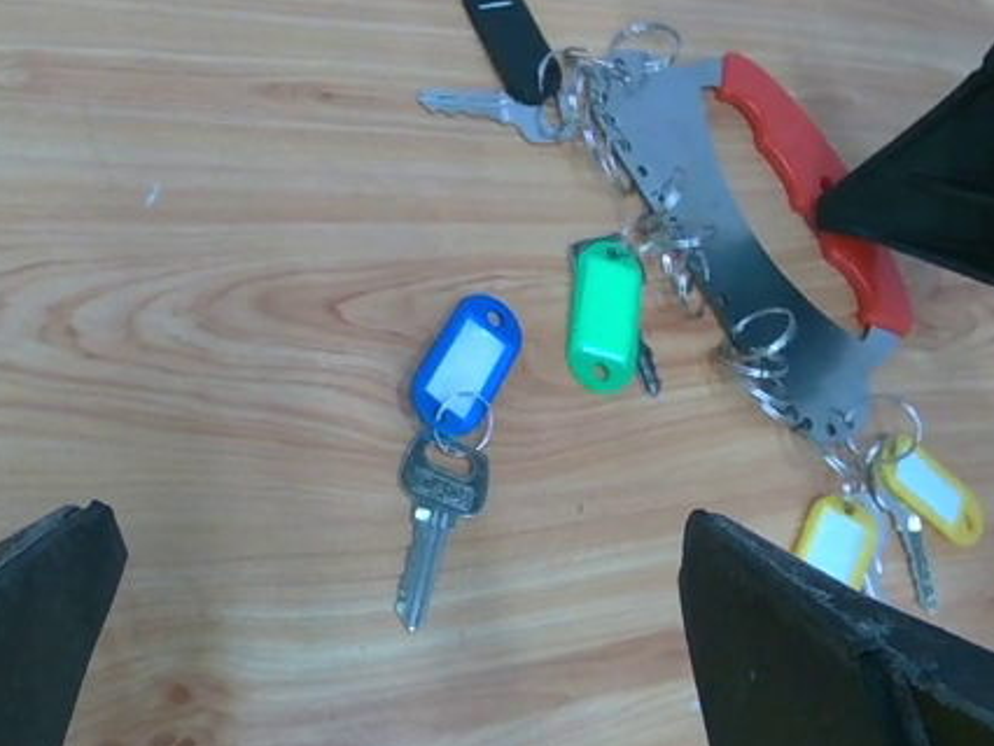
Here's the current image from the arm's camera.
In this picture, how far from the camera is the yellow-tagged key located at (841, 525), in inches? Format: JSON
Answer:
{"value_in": 12.6}
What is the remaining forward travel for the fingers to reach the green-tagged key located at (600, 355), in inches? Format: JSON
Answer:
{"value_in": 4.8}
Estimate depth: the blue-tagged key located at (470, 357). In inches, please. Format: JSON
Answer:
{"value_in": 11.2}
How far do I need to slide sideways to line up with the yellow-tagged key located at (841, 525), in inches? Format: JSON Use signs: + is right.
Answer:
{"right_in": 5.6}
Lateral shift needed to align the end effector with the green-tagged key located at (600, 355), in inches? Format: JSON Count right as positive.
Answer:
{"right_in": 2.4}
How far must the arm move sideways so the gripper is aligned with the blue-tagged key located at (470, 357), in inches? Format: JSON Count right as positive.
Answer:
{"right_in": 0.9}
